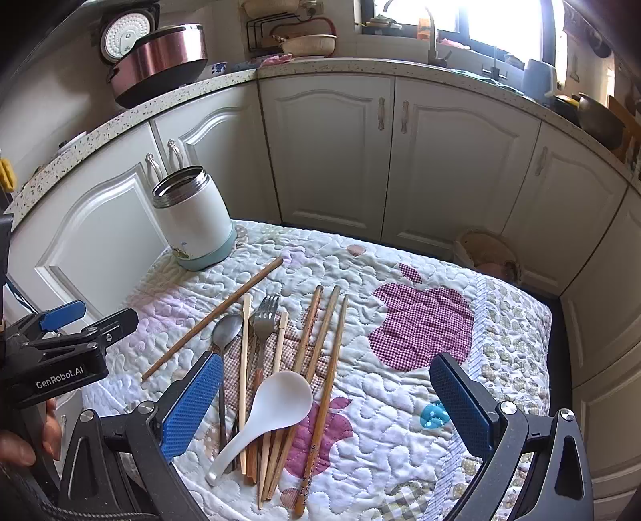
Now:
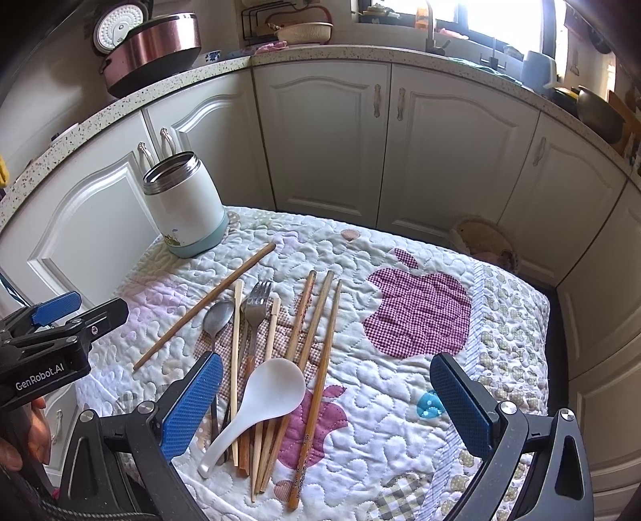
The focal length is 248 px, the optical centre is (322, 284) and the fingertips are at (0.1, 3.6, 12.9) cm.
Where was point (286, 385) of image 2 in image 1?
[294, 397]
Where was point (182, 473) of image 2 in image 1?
[189, 481]
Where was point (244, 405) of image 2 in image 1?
[252, 416]
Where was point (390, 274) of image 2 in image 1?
[395, 289]
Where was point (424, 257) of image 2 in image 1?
[428, 272]
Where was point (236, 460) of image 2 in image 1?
[244, 469]
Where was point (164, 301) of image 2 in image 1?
[173, 313]
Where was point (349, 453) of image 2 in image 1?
[354, 462]
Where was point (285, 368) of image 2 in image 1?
[292, 380]
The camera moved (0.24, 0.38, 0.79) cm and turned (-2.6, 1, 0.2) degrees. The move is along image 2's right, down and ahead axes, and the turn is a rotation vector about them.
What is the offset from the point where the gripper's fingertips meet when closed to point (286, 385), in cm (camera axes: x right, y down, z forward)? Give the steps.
In image 1: (294, 397)
Lens distortion: small
Corrected for the turn = (294, 397) rotated by (2.6, -1, -0.2) degrees = (291, 384)
Disparity in x = 291 - 286 = 5 px, too small to triangulate
Depth by eye ≈ 19.6 cm
Right of the camera ≈ -3.0 cm
Down from the camera ≈ 8.6 cm
From the fingertips = (right, down, depth) - fingertips = (-3.0, 8.6, 19.6) - (0.1, 3.6, 12.9) = (-3.1, 5.0, 6.7) cm
Is that point where the fingertips would close? no
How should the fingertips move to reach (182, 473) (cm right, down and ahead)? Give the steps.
In image 1: (189, 481)
Lens distortion: too large to triangulate
Depth by eye ≈ 15.4 cm
Right of the camera ≈ -13.3 cm
Down from the camera ≈ 18.0 cm
From the fingertips = (right, down, depth) - fingertips = (-13.3, 18.0, 15.4) - (0.1, 3.6, 12.9) = (-13.4, 14.4, 2.5) cm
Is that point where the fingertips would close? no
